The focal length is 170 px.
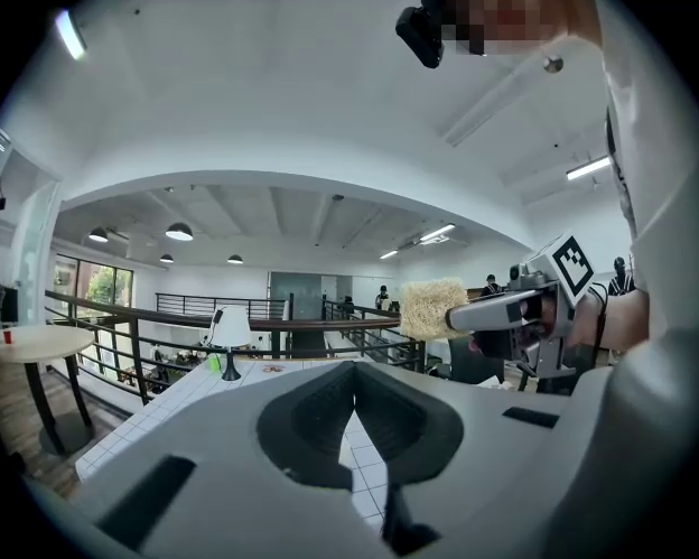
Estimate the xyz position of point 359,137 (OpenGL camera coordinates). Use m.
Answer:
(0.096, 1.468, -1.435)

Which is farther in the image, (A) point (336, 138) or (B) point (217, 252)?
(B) point (217, 252)

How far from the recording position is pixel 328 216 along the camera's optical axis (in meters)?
4.414

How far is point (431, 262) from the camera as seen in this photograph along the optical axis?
537.6 cm

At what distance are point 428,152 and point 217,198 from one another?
177.41 inches

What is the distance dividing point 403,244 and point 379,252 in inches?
36.30

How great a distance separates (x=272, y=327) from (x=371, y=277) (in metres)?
4.989

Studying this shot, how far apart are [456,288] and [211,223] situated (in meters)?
6.229

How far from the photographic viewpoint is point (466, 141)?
1829 millimetres

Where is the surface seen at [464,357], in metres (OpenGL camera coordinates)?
(0.901, -0.620, -1.111)

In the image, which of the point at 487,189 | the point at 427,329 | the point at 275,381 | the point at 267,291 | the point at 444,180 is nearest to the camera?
the point at 275,381

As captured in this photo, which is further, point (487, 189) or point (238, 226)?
point (238, 226)

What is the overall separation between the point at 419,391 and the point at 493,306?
13.6cm

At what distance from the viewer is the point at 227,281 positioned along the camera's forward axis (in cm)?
508.3

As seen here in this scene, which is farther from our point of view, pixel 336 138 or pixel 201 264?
pixel 201 264

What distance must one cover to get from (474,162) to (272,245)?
19.160ft

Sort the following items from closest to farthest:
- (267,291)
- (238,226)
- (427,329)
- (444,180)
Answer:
(427,329), (444,180), (238,226), (267,291)

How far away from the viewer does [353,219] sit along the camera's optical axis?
14.728 ft

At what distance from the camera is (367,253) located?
5.934m

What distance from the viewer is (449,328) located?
0.166m

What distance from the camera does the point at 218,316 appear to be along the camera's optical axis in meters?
0.638

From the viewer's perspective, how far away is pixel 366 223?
4590 mm

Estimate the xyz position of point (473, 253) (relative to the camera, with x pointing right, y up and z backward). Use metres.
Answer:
(3.556, 0.741, -4.198)
